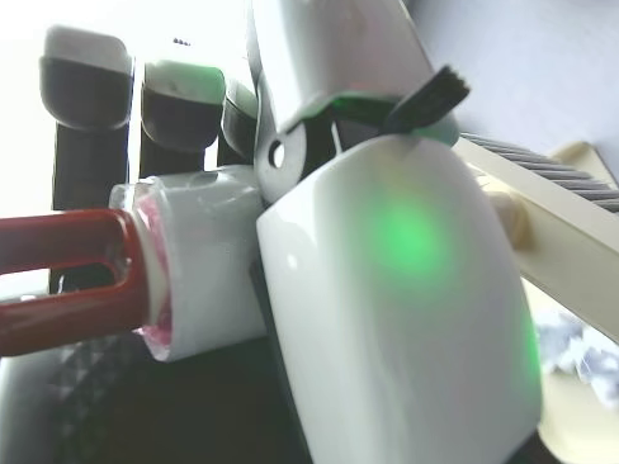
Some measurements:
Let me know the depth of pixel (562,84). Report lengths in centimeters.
about 23.6 centimeters
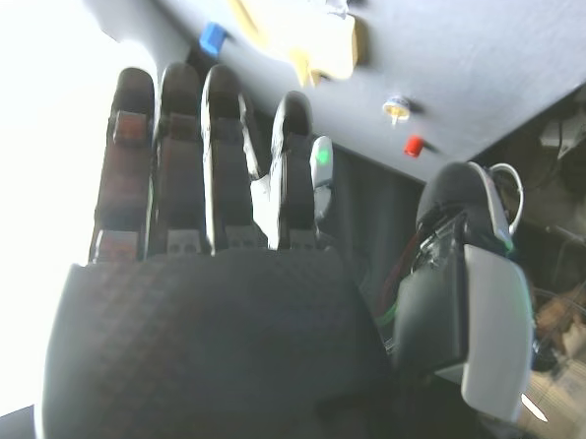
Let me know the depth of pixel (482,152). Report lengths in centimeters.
about 53.9 centimeters
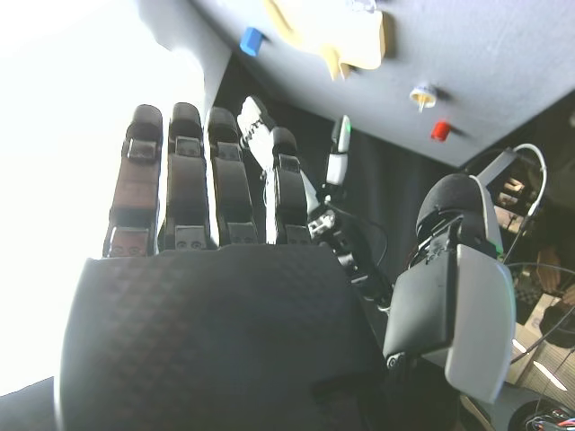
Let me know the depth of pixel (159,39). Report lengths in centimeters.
about 58.6 centimeters
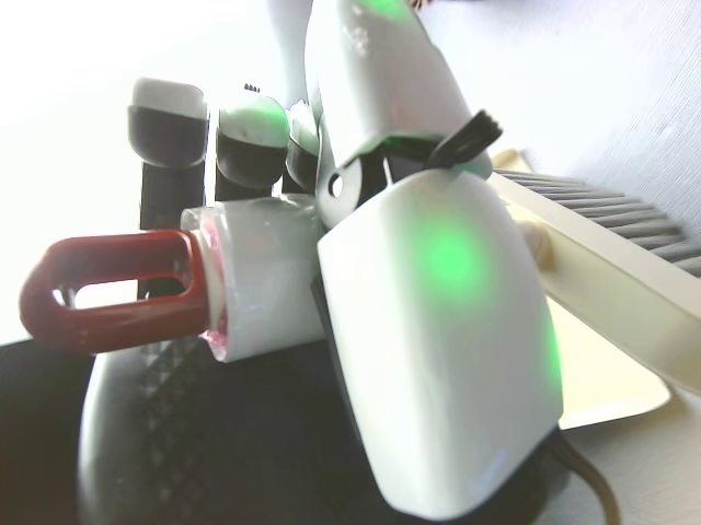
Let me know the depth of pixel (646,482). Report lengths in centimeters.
about 20.1 centimeters
